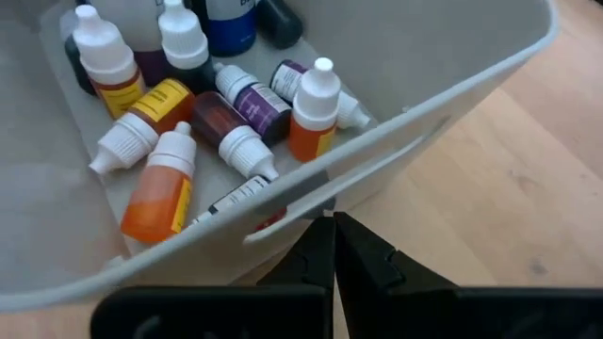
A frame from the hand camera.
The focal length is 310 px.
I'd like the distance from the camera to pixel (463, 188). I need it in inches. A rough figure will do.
6 inches

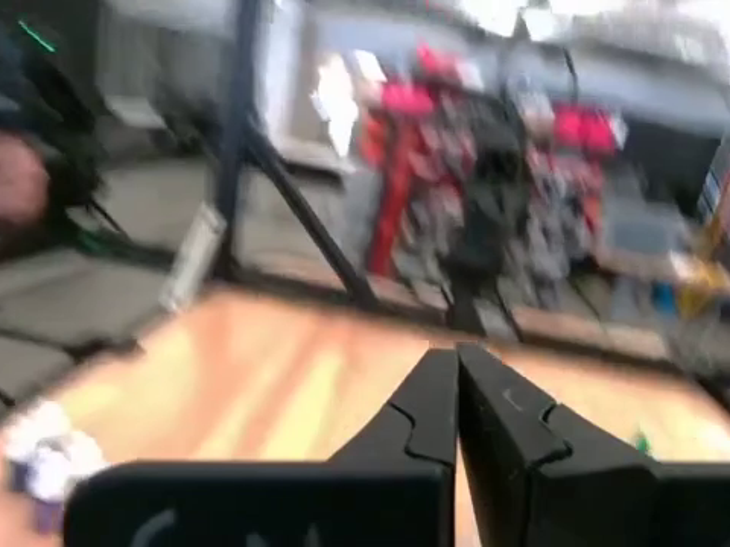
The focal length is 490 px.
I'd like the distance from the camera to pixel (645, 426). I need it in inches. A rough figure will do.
21 inches

